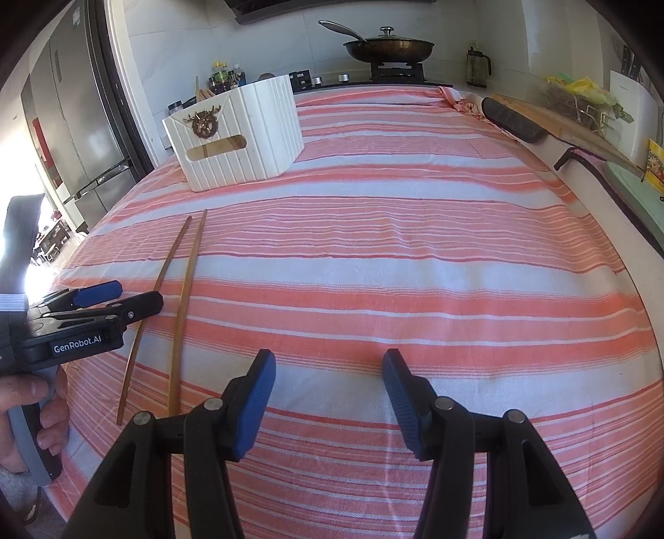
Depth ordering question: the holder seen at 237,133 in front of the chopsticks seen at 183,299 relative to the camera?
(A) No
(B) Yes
(A) No
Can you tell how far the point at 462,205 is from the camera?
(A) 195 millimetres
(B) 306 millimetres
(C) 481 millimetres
(A) 195 millimetres
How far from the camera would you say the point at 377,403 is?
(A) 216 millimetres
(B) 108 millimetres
(B) 108 millimetres
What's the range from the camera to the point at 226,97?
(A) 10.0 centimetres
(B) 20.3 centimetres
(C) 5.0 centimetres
(B) 20.3 centimetres
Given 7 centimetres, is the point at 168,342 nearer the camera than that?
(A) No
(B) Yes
(A) No
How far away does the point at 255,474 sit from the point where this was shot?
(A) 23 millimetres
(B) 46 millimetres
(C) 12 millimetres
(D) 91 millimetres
(D) 91 millimetres
